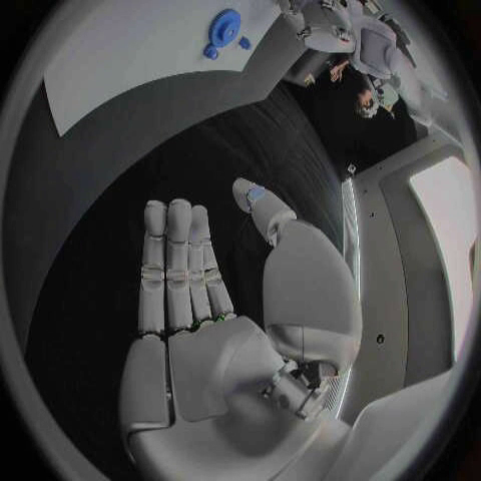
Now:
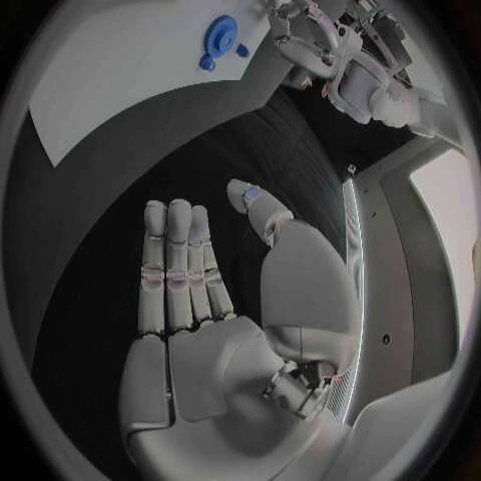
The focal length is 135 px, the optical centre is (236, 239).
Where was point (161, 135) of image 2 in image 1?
[162, 120]
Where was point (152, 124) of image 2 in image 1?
[154, 108]
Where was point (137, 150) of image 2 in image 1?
[138, 133]
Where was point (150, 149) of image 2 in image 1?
[151, 133]
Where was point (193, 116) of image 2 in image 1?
[195, 103]
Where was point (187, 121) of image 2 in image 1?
[188, 108]
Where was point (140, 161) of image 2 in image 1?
[140, 144]
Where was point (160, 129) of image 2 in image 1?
[162, 114]
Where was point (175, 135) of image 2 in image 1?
[176, 121]
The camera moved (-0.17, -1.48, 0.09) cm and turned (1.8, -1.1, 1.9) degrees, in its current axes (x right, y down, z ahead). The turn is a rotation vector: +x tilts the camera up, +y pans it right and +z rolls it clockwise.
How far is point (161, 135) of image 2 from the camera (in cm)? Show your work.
In image 1: (162, 120)
Lens distortion: too large to triangulate
Depth ~ 21.4 cm
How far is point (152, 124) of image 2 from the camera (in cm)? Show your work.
In image 1: (154, 108)
Lens distortion: too large to triangulate
Depth ~ 17.2 cm
